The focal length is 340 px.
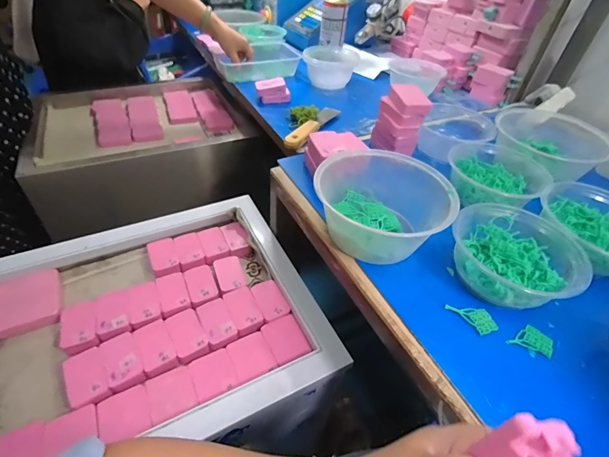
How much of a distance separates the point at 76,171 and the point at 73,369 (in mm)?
403

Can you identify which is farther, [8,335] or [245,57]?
[245,57]

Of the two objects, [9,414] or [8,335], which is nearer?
[9,414]

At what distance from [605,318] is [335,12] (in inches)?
32.24

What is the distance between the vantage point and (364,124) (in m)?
0.709

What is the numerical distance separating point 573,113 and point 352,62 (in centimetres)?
49.3

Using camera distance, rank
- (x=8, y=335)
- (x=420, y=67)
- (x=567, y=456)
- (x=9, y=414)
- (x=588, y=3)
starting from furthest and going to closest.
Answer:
(x=420, y=67)
(x=588, y=3)
(x=8, y=335)
(x=9, y=414)
(x=567, y=456)

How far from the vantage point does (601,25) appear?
699 millimetres

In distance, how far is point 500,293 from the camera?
1.238ft

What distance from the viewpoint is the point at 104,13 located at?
0.900m

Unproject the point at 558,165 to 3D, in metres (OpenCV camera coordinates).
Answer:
(0.400, -0.100, 0.552)

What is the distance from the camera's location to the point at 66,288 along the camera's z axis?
1.892 ft

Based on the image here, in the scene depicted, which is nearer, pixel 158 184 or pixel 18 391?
pixel 18 391

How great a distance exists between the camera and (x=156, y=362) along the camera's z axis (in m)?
0.482

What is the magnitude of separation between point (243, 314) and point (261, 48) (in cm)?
73.9

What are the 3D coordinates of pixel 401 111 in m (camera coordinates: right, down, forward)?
(0.149, -0.182, 0.527)

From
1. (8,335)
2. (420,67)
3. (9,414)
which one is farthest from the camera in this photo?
(420,67)

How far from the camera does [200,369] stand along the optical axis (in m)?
0.488

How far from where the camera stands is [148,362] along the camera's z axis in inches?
18.89

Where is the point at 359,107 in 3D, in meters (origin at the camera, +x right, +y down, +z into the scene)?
(0.127, -0.282, 0.787)

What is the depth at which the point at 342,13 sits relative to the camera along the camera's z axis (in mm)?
839

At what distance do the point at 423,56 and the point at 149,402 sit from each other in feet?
3.082

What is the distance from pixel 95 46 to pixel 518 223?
3.712 ft
